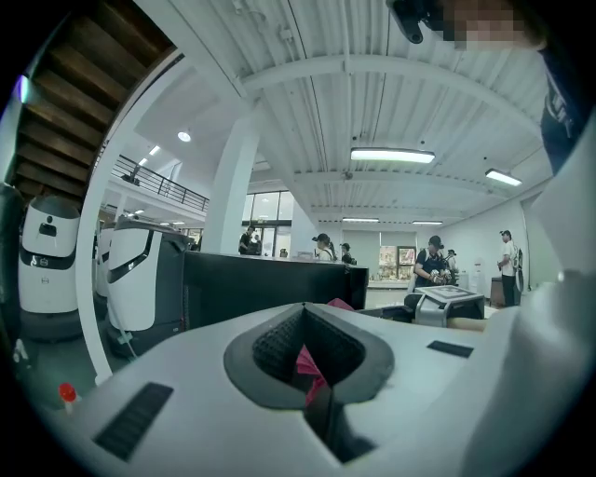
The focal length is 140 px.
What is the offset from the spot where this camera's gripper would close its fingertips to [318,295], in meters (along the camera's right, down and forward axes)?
(0.017, 0.043, 0.098)

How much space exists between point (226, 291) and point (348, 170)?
2856 mm

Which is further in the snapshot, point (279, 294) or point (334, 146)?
point (334, 146)

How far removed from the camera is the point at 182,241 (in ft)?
3.388

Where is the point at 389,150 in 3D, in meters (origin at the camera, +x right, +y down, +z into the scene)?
(1.113, -1.061, 1.468)

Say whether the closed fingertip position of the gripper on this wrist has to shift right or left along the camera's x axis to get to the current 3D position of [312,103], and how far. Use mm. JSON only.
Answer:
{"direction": "right", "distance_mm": 112}

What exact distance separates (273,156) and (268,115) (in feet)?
2.028

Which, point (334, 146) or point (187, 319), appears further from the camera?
point (334, 146)

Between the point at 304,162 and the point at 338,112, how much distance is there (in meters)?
1.153

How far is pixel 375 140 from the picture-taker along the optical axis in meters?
1.695

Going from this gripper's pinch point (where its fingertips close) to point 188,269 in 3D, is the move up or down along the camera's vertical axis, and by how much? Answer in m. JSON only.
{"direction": "down", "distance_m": 0.028}

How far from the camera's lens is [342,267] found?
0.207 meters

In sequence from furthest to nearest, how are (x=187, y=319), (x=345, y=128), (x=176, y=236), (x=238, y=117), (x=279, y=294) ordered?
(x=345, y=128) → (x=238, y=117) → (x=176, y=236) → (x=187, y=319) → (x=279, y=294)

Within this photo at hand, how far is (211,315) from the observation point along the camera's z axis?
244 millimetres

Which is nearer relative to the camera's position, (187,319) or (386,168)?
(187,319)

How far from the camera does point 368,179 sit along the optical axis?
95.10 inches

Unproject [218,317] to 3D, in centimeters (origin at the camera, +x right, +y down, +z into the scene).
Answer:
(-17.2, 17.2, 24.0)

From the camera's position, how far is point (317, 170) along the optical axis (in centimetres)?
266.3

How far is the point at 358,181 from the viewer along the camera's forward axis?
2.492m

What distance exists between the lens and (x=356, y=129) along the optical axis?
159.0 centimetres

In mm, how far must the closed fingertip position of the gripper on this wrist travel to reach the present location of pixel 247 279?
163

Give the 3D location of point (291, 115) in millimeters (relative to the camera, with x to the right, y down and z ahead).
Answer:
(-140, -1499, 1463)

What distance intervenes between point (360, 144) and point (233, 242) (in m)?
2.175

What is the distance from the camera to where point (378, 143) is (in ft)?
5.742

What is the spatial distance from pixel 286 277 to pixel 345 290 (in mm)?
94

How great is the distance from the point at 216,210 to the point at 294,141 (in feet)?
5.306

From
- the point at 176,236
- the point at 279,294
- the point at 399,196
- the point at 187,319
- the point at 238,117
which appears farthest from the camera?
the point at 399,196
